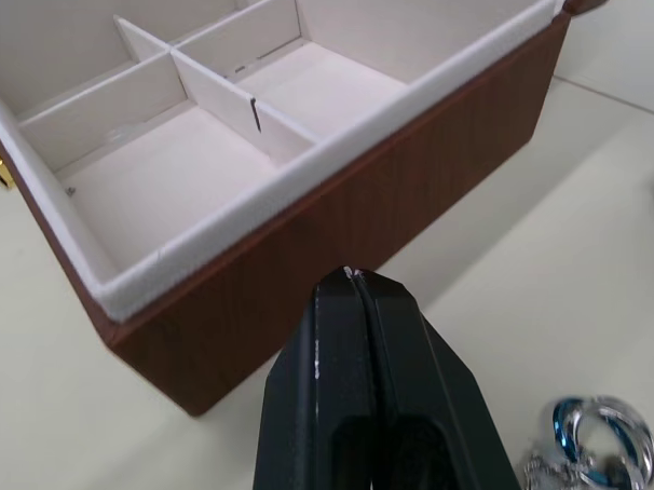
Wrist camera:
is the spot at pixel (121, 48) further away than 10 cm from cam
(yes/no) yes
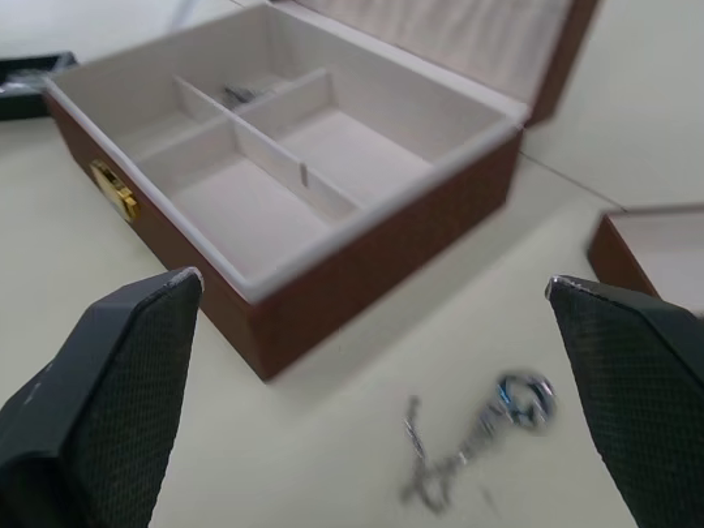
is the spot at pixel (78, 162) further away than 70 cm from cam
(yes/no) no
